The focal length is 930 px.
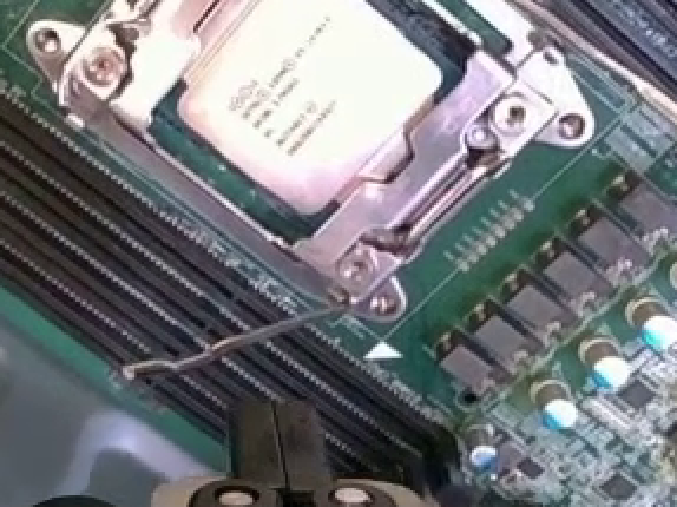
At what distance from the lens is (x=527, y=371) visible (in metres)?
0.23

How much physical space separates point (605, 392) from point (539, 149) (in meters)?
0.06

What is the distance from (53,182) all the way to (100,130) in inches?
0.69

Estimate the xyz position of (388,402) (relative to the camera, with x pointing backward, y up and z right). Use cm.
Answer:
(-22.7, -3.4, 1.1)

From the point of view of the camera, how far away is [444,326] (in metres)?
0.22

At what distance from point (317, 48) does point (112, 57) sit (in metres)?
0.04

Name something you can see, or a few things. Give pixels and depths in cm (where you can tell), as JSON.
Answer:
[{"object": "thin wire lever", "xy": [239, 343]}, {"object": "cpu", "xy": [310, 88], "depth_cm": 18.6}]

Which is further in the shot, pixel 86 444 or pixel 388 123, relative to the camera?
pixel 86 444

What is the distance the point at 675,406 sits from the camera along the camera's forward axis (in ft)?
0.76

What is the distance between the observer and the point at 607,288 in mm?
216

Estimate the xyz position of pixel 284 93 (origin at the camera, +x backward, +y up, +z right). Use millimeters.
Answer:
(-186, 32, -11)

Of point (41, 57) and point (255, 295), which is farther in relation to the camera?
point (255, 295)

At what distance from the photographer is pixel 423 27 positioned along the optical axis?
0.18 meters

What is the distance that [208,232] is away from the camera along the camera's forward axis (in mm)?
207

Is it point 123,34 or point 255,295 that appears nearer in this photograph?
point 123,34

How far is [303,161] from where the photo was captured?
193 mm

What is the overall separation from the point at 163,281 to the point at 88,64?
0.05 m

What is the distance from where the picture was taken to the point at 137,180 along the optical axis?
0.660 ft
